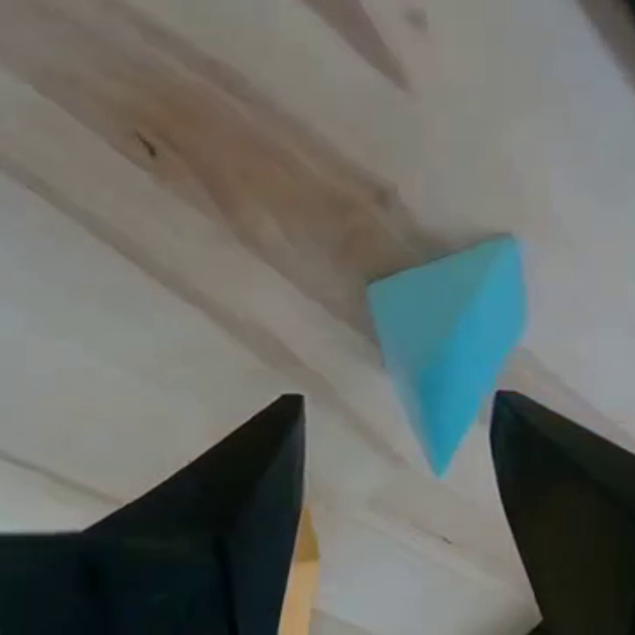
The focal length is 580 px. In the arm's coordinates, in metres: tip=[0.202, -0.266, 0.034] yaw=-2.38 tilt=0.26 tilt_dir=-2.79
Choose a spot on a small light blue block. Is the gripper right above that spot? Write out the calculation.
Small light blue block: pixel (448, 306)
Spot straight below the gripper: (339, 313)
Error right in the image ≈ 0.025 m
Error up in the image ≈ 0.005 m
Image right, in the arm's axes = (cos(yaw), sin(yaw)) = (cos(-2.38), sin(-2.38)) = (-0.724, -0.690)
Image up, in the arm's axes = (-sin(yaw), cos(yaw)) = (0.690, -0.724)
Move = error right × image right + error up × image up = 0.025 × (-0.724, -0.690) + 0.005 × (0.690, -0.724) = (-0.015, -0.021) m
Target = tip + move = (0.202, -0.266) + (-0.015, -0.021) = (0.187, -0.287) m
Distance to move = √((-0.015)² + (-0.021)²) = 0.026 m
Lined up (within 0.02 m)? 0.026 ≥ 0.02, so no
